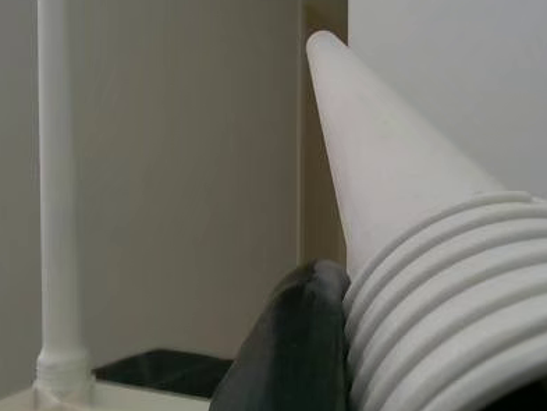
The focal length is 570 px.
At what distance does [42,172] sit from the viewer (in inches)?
19.30

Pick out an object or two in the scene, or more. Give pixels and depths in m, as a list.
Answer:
- ribbed collar [517,323]: 0.054 m

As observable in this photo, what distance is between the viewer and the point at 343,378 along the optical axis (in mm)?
60

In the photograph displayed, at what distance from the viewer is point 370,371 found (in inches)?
2.44

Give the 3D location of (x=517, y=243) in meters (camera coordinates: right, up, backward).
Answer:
(0.027, -0.004, -0.061)

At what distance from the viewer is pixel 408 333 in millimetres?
61

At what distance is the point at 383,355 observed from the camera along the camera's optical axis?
0.202ft

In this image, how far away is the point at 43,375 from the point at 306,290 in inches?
17.60

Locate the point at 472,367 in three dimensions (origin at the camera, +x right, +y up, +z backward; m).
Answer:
(0.020, -0.016, -0.054)

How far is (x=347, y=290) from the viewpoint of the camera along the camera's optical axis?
0.249 feet

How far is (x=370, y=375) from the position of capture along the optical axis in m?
0.062

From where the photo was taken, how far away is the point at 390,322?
0.063 m
